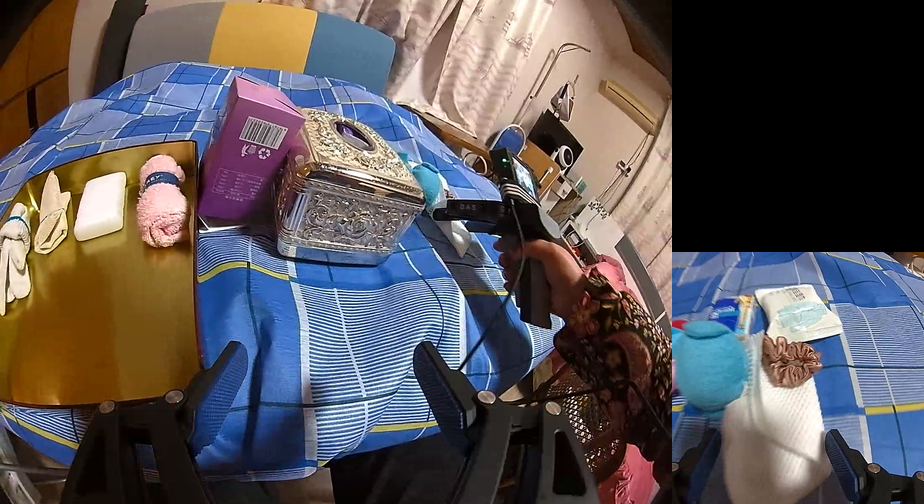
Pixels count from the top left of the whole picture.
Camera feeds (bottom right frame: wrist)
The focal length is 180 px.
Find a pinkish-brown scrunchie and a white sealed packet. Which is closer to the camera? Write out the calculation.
Pinkish-brown scrunchie: at (791, 361), depth ≈ 14.2 cm
White sealed packet: at (800, 313), depth ≈ 17.2 cm
Comparison: 14.2 < 17.2
Closer to the camera: pinkish-brown scrunchie
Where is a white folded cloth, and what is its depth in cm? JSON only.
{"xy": [777, 441], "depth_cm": 12.5}
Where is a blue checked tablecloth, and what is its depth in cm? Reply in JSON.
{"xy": [905, 368], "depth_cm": 15.8}
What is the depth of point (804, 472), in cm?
11.6
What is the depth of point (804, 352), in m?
0.14
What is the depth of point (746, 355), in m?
0.13
